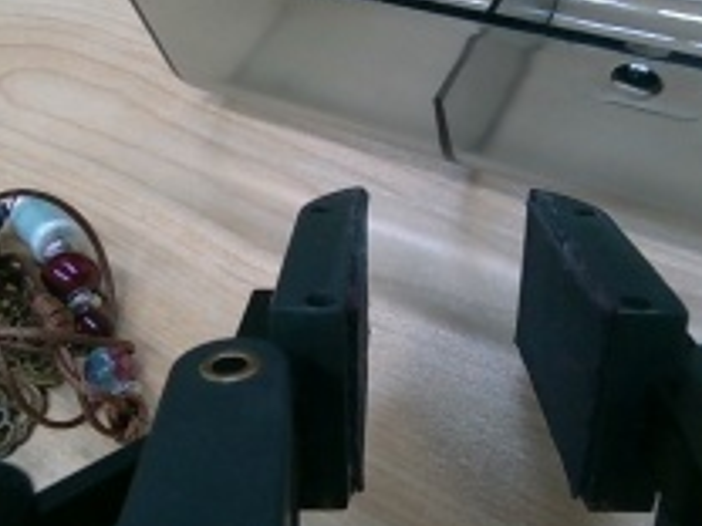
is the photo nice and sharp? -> not really, it's a bit soft and grainy.
Is the spot at <656, 291> more than 2 inches from where the picture was taken? -> yes
For this image, determine the depth of the spot at <609, 251>. (Unit: inches) Don't use digits. -> three inches
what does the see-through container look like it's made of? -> clear plastic or acrylic
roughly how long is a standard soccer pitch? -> it's usually around 100 to 110 meters long.
Find the distance between the box near <349, 38> and the camera. (Unit: inches) Don't use digits. -> four inches
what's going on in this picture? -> a dark two-fingered gripper is open over a pale wood-grain surface, with a beaded necklace or bracelet on the left and a clear, smoky container at the top.
